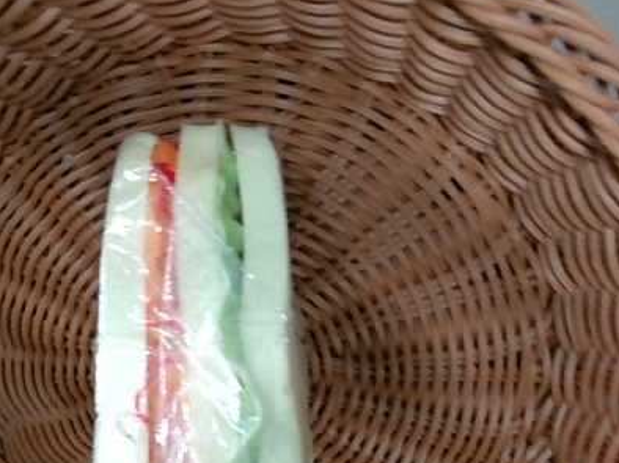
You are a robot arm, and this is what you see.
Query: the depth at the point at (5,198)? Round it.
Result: Approximately 22 cm.
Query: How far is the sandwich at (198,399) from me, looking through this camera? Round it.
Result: Maybe 14 cm.
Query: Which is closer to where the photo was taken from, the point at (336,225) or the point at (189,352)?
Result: It's the point at (189,352).
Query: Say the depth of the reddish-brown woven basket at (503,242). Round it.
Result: Around 20 cm.
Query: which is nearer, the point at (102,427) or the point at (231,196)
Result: The point at (102,427) is in front.
